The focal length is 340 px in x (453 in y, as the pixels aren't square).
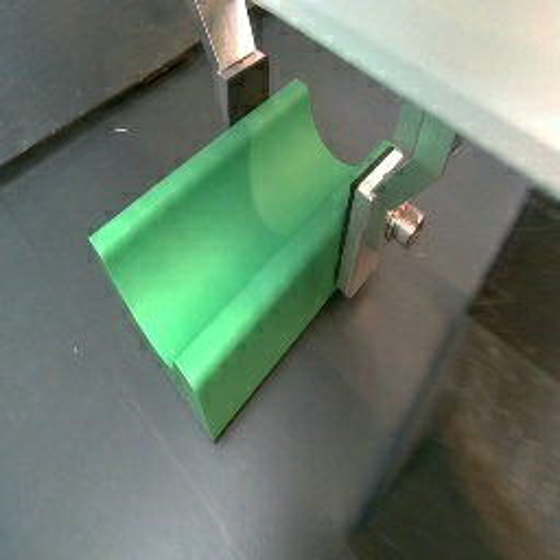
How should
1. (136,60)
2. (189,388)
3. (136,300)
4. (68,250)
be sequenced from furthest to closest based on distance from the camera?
1. (136,60)
2. (68,250)
3. (136,300)
4. (189,388)

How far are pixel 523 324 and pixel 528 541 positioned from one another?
5.3 centimetres

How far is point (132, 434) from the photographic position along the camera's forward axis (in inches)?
4.70

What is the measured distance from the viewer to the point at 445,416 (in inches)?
4.42

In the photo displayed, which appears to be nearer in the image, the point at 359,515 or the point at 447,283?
the point at 359,515

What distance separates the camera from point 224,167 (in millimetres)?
145

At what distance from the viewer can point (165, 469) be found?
11.4 centimetres

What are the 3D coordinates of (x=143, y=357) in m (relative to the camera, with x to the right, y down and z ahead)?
(-0.051, 0.022, 0.133)

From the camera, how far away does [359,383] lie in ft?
0.413

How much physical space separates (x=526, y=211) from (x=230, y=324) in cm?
10.6

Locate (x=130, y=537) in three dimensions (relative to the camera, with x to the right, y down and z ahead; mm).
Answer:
(-44, 59, 105)

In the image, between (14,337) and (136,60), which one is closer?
(14,337)

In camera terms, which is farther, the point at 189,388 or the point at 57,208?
the point at 57,208

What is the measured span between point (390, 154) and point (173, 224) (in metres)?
0.082

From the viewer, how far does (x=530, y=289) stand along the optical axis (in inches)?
4.68

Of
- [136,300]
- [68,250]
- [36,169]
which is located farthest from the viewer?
[36,169]

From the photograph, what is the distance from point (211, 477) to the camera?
11.2 centimetres

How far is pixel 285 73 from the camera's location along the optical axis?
0.739ft

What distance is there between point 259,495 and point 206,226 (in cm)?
8.0

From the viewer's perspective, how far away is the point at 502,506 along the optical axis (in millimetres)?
100

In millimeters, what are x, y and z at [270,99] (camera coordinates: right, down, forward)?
(-2, -65, 161)

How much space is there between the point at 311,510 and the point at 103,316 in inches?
3.93

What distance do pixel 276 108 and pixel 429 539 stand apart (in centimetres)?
13.8
